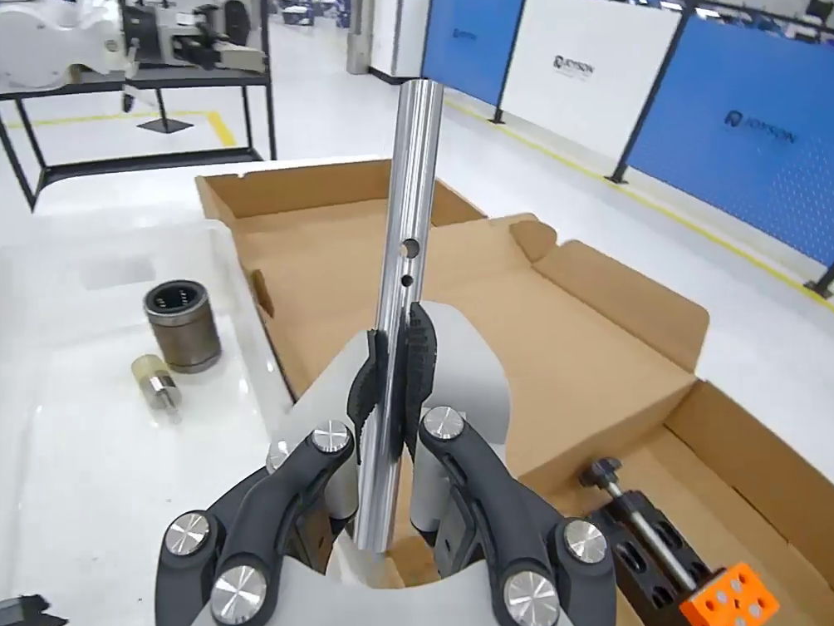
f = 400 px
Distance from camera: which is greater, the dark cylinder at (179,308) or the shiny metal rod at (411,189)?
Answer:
The dark cylinder
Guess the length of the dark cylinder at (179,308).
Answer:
Roughly 80 mm
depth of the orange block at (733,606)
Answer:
Roughly 217 mm
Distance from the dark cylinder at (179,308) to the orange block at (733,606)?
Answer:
Roughly 425 mm
